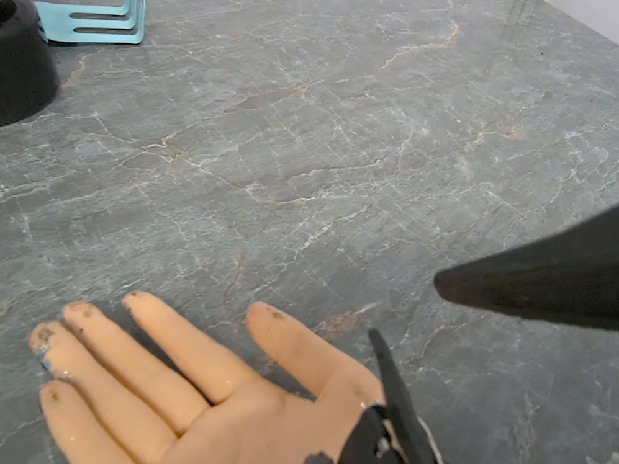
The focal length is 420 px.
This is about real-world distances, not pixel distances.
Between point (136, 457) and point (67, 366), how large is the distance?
0.145ft

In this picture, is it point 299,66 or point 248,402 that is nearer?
point 248,402

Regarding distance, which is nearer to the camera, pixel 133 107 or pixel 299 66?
pixel 133 107

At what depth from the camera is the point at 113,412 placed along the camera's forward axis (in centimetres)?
15.6

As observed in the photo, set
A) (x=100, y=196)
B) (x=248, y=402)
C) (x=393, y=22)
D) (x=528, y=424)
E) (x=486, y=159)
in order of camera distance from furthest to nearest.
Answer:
(x=393, y=22)
(x=486, y=159)
(x=100, y=196)
(x=528, y=424)
(x=248, y=402)

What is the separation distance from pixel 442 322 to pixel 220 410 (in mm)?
118

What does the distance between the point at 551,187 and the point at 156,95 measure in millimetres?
298

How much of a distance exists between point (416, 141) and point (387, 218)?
0.292 feet

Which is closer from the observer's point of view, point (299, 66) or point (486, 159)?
point (486, 159)

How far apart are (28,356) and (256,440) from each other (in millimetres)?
103

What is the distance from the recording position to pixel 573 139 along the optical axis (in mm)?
353

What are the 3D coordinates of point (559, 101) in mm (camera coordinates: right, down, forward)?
(243, -118, 397)

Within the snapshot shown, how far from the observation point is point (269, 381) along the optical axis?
170 millimetres

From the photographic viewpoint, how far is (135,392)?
166 millimetres

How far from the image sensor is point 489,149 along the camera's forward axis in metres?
0.325

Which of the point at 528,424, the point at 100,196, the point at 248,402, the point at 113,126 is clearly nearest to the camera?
the point at 248,402

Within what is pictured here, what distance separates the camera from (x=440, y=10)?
517mm

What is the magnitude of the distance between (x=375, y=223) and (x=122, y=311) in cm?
14.5

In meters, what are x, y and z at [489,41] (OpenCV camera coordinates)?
(0.207, -0.204, 0.474)

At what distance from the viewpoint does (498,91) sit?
395 millimetres

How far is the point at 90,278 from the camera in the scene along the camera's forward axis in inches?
8.08

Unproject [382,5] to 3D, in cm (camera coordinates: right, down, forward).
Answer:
(8.8, -25.2, 50.1)

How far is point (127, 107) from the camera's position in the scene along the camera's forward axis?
0.986ft
